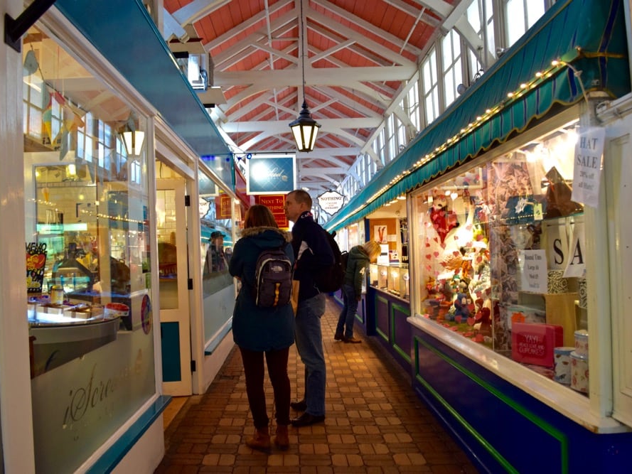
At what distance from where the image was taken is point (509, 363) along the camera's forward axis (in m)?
2.82

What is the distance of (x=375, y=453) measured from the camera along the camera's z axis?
3264 millimetres

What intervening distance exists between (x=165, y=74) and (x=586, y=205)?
10.4 feet

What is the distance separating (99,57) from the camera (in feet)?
7.82

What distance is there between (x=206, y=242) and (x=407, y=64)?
427cm

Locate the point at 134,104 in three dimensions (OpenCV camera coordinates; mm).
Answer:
(-1162, -847, 2995)

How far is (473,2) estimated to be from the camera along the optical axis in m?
5.29

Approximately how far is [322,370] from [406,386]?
1.54 meters

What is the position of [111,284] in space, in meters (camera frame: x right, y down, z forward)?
(-1.14, 0.27, 2.61)

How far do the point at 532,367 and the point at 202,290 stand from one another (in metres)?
3.30

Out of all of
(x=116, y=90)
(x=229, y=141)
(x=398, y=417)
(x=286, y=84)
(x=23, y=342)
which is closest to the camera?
(x=23, y=342)

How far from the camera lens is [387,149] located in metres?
10.3

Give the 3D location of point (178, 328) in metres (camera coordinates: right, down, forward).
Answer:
(-1.34, 0.90, 4.58)

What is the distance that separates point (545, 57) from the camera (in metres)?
2.04

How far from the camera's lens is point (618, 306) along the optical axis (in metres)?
1.87

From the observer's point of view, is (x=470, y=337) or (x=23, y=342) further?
(x=470, y=337)

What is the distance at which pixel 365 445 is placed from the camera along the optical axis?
11.1 ft

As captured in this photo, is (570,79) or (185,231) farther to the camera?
(185,231)

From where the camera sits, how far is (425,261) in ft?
15.6

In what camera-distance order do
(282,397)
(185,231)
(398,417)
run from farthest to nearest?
1. (185,231)
2. (398,417)
3. (282,397)

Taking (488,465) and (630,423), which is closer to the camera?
(630,423)

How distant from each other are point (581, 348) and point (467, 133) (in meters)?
1.41

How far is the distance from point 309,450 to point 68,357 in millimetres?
1891
